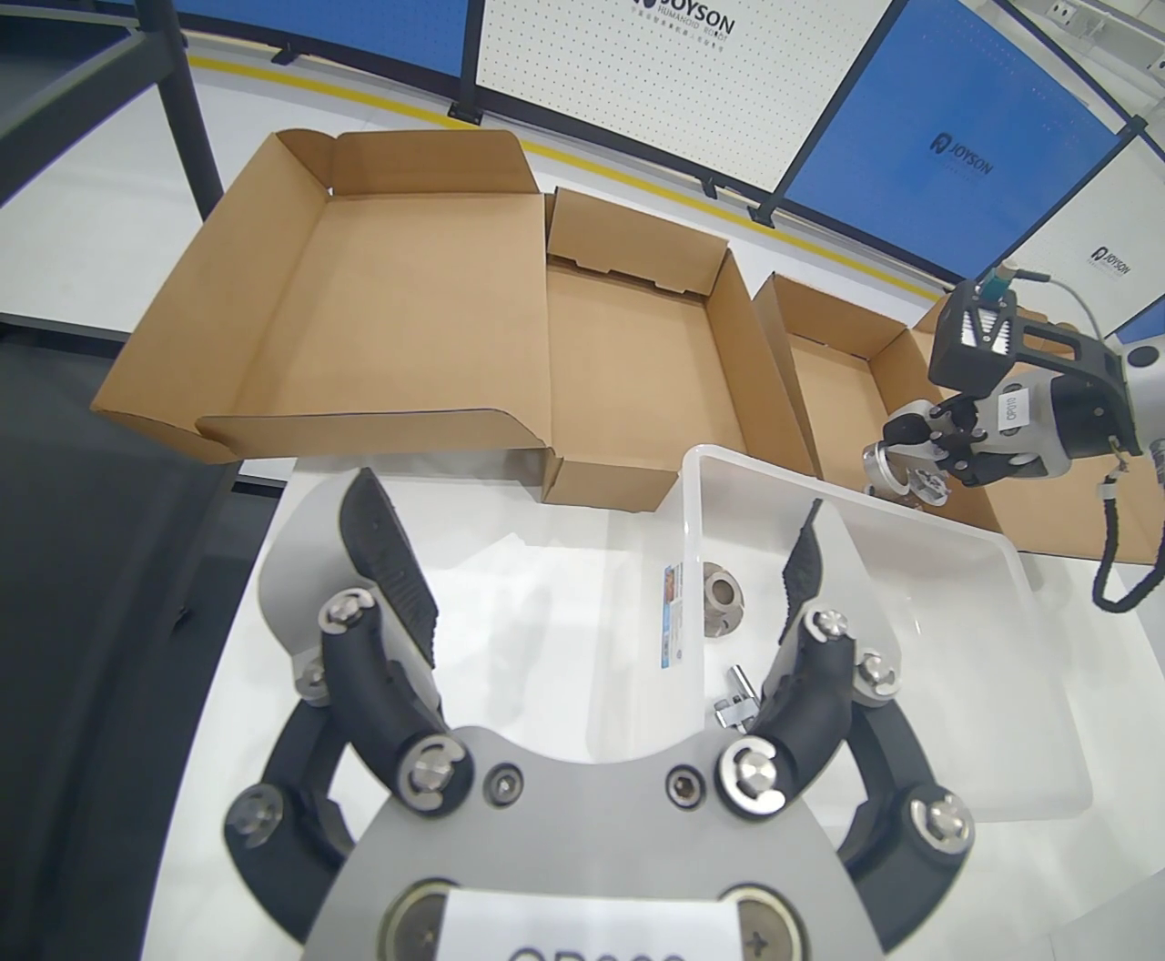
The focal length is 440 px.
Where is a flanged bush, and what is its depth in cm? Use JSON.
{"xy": [722, 601], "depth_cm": 32.8}
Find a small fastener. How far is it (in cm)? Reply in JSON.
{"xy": [736, 699], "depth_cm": 30.2}
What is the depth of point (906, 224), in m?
2.137
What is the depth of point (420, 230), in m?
0.390
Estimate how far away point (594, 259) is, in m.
0.469
